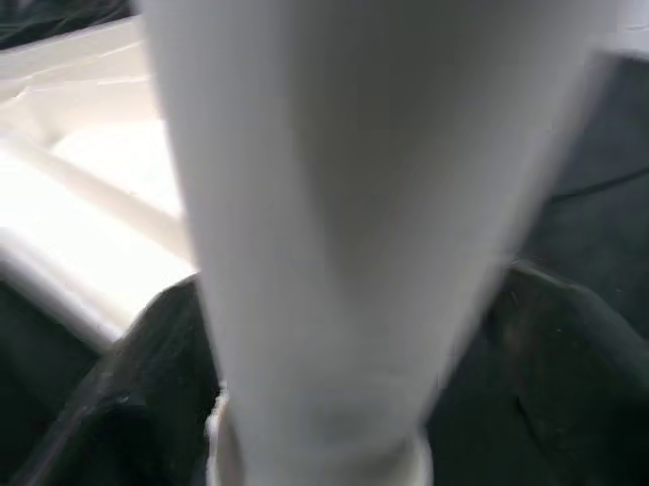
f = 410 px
Q: Please tell me the depth of the surface at (167,442) as seen from the camera. (in millimeters) Roughly is fine.
A: The surface at (167,442) sits about 63 mm away.
Q: What's the as-the-crow-flies distance from the surface at (167,442) to the surface at (561,468)? (in millimeters) Roughly is fine.
A: ~64 mm
Q: What is the depth value of the surface at (263,46)? (in millimeters) Roughly is fine.
A: 61 mm, roughly.
